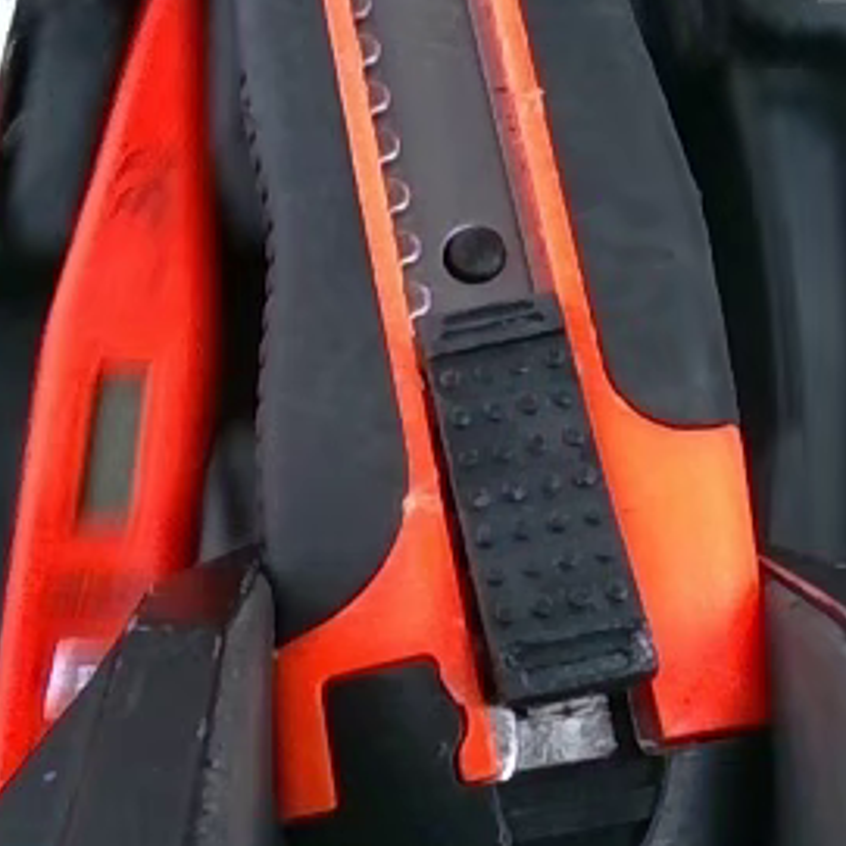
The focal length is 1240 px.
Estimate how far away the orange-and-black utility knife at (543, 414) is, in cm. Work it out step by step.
Real span ≈ 3.4 cm
Edges: (260, 434), (730, 402)
Span in the image = √((730 − 260)² + (434 − 402)²) = 471 px
Distance = focal length × real span / span in the image = 1240 × 3.4 / 471 = 9.0 cm
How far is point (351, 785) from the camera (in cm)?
8.3
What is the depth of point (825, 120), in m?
0.126
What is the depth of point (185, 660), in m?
0.075
